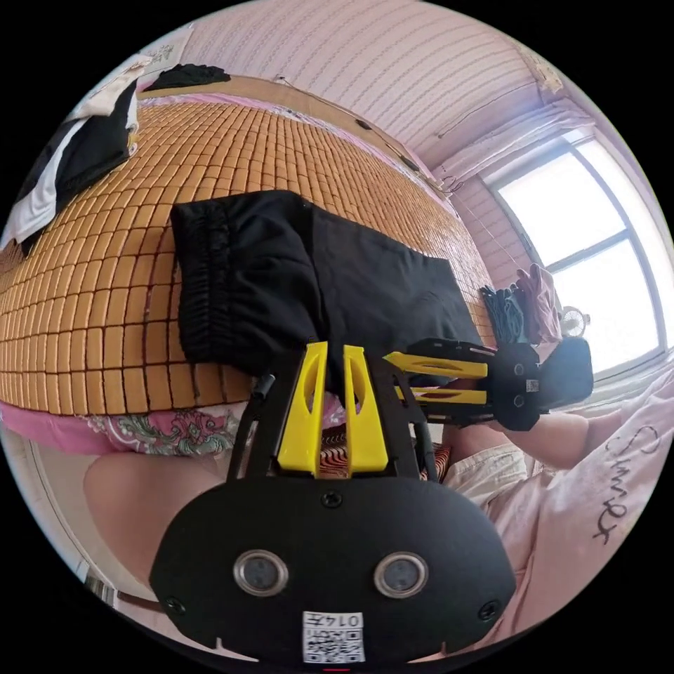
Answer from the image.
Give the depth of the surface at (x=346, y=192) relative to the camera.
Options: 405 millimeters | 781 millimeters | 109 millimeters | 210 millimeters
405 millimeters
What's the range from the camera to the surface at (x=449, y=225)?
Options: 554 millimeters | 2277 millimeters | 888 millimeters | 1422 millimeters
888 millimeters
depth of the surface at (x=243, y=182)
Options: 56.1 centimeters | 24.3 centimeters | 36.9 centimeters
24.3 centimeters
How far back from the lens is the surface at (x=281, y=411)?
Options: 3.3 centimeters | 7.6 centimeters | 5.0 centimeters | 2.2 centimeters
7.6 centimeters
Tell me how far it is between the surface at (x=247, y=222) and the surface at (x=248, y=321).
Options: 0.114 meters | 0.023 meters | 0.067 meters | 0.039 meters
0.114 meters
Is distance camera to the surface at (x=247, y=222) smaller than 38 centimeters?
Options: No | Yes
Yes
